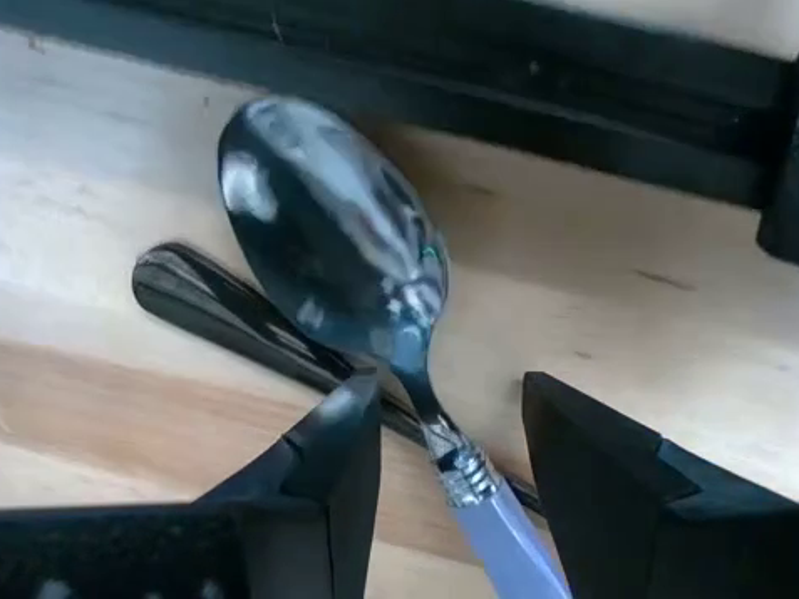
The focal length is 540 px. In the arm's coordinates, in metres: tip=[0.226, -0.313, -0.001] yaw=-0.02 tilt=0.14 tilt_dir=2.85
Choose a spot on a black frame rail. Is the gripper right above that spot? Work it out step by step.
Black frame rail: at (540, 72)
Spot straight below the gripper: (467, 377)
Gap right in the picture ≈ 0.009 m
Gap up in the picture ≈ 0.058 m
Picture right, in the arm's axes = (cos(yaw), sin(yaw)) = (cos(-0.02), sin(-0.02)) = (1.000, -0.020)
Picture up, in the arm's axes = (-sin(yaw), cos(yaw)) = (0.020, 1.000)
Move = gap right × picture right + gap up × picture up = 0.009 × (1.000, -0.020) + 0.058 × (0.020, 1.000) = (0.010, 0.058) m
New position = tip + move = (0.226, -0.313) + (0.010, 0.058) = (0.236, -0.255) m
Distance to move = √(0.010² + 0.058²) = 0.059 m
Lined up (within 0.02 m)? 0.059 ≥ 0.02, so no
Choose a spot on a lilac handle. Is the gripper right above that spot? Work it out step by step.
Lilac handle: at (511, 539)
Spot straight below the gripper: (467, 377)
Gap right in the picture ≈ 0.011 m
Gap up in the picture ≈ -0.033 m
Picture right, in the arm's axes = (cos(yaw), sin(yaw)) = (cos(-0.02), sin(-0.02)) = (1.000, -0.020)
Picture up, in the arm's axes = (-sin(yaw), cos(yaw)) = (0.020, 1.000)
Move = gap right × picture right + gap up × picture up = 0.011 × (1.000, -0.020) + (-0.033) × (0.020, 1.000) = (0.010, -0.033) m
New position = tip + move = (0.226, -0.313) + (0.010, -0.033) = (0.236, -0.346) m
Distance to move = √(0.010² + (-0.033)²) = 0.034 m
Lined up (within 0.02 m)? 0.034 ≥ 0.02, so no
